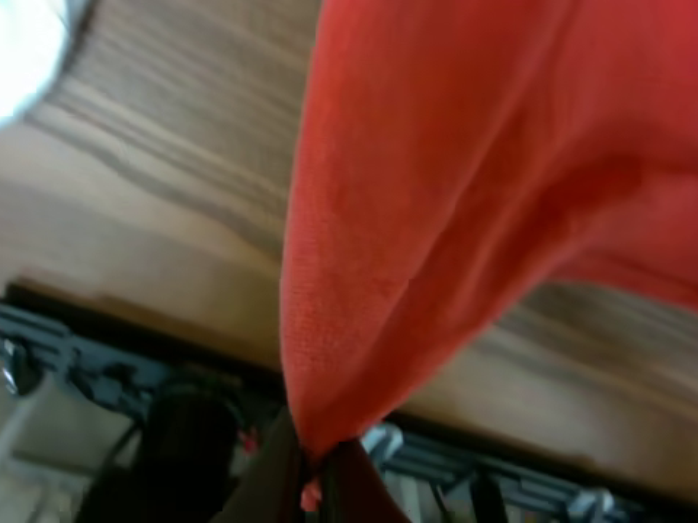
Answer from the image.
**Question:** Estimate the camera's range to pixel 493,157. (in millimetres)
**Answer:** About 221 mm from the camera.

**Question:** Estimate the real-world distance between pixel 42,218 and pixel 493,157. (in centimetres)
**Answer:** Roughly 25.1 cm.

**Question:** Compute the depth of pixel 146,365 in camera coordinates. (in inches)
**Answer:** About 12.1 in.

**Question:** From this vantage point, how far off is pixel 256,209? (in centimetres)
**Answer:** That's 26.2 cm.

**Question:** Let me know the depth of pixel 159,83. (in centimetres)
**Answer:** Roughly 21.9 cm from the viewpoint.

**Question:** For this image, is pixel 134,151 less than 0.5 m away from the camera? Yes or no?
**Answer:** Yes.

